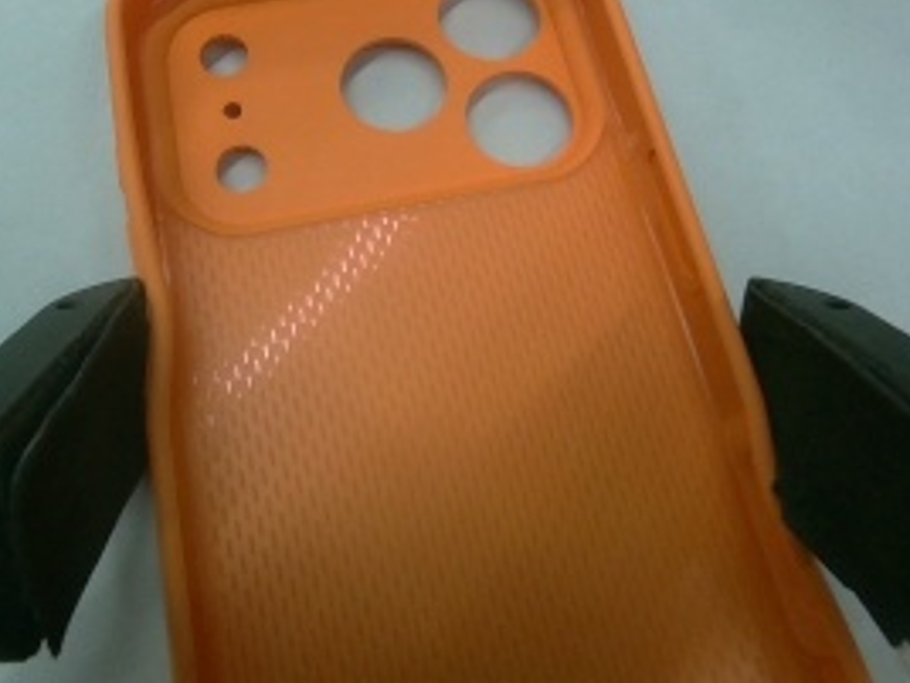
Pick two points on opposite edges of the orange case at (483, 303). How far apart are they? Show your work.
Real span ≈ 6.9 cm
Opposite edges: (155, 339), (719, 278)
Span in the image = √((719 − 155)² + (339 − 278)²) = 567 px
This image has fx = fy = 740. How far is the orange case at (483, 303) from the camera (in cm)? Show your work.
Depth = focal length × real span / span in the image = 740 × 6.9 / 567 = 9.0 cm
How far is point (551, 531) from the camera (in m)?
0.086
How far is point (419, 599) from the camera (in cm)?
8.3
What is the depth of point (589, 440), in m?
0.089
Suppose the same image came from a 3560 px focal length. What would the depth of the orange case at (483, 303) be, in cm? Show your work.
Depth = focal length × real span / span in the image = 3560 × 6.9 / 567 = 43.3 cm
